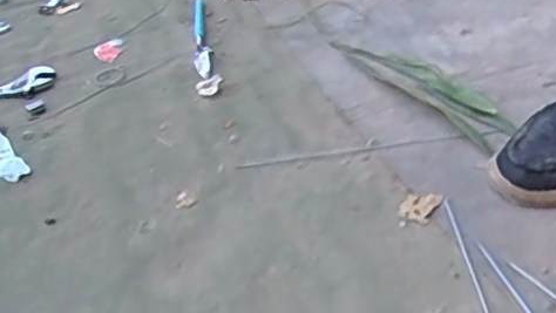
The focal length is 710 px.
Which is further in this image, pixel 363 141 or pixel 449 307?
pixel 363 141

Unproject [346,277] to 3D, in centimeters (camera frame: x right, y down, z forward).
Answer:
(5.6, 9.8, 58.4)

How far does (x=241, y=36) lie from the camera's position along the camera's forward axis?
2.948 ft

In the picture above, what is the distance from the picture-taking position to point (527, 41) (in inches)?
32.91

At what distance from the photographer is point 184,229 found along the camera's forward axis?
0.646 m

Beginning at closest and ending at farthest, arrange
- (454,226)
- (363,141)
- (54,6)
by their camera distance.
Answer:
(454,226) < (363,141) < (54,6)

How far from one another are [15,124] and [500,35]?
0.575 m

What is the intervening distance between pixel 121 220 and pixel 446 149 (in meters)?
0.321

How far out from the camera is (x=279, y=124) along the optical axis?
30.01 inches

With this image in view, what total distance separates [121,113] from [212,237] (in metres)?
0.233

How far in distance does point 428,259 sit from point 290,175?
15.7cm

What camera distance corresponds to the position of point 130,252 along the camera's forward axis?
2.054 feet

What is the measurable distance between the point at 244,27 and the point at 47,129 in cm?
29.1

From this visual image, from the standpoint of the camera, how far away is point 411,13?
0.910m

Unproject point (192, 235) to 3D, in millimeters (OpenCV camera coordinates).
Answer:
(-77, 71, 640)

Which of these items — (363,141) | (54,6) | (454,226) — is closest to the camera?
(454,226)

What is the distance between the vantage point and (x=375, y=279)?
1.907 ft

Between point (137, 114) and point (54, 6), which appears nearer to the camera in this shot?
point (137, 114)

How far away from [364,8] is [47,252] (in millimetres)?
517

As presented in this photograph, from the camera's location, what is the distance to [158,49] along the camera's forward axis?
90.6cm

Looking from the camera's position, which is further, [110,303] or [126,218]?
[126,218]

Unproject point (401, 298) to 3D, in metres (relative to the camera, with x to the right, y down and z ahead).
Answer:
(0.097, 0.112, 0.567)

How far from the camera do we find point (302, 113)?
0.774 metres
